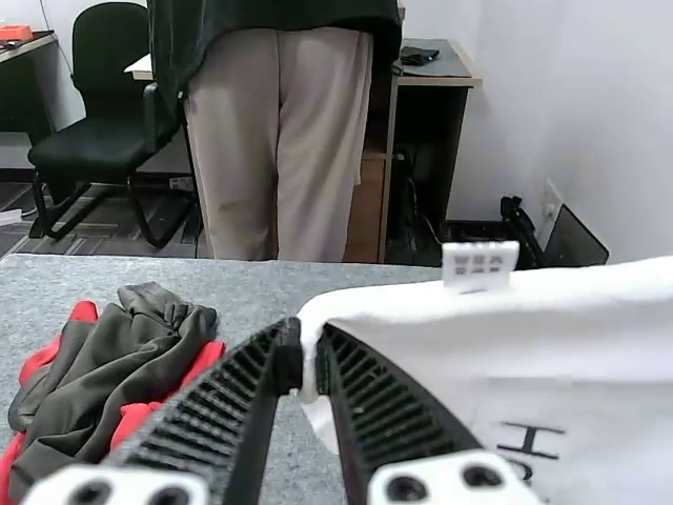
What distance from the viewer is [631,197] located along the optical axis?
1.132 metres

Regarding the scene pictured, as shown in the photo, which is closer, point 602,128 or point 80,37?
point 602,128

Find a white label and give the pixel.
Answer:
(481, 262)

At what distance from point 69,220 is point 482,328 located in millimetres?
2175

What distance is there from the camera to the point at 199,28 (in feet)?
2.435

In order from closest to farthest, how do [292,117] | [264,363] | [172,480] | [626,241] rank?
[172,480] → [264,363] → [292,117] → [626,241]

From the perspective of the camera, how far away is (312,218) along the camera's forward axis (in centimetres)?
96.1

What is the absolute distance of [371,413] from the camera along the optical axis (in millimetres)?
93

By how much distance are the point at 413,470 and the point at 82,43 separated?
79.78 inches

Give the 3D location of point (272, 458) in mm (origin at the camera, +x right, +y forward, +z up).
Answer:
(-45, 438, -192)

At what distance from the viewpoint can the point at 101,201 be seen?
2155 millimetres

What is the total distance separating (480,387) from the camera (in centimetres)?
14.6

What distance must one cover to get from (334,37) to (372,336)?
2.370ft

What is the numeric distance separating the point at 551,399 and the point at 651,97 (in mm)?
1152

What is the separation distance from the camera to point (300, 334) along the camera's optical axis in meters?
0.129

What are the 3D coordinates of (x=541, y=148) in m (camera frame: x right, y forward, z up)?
(0.717, 1.579, 0.324)

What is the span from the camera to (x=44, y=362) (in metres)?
0.517

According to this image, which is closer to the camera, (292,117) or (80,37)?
(292,117)
